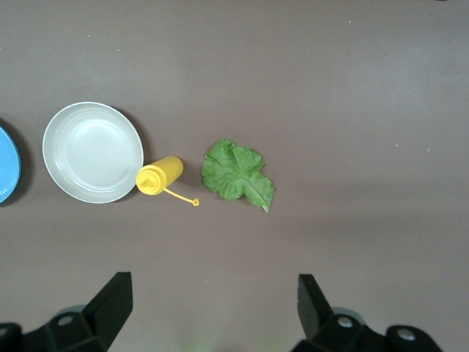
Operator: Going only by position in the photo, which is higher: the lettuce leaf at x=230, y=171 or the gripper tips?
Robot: the lettuce leaf at x=230, y=171
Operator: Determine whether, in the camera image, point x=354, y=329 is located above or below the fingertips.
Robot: below
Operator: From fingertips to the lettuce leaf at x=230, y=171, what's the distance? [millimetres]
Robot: approx 406 millimetres
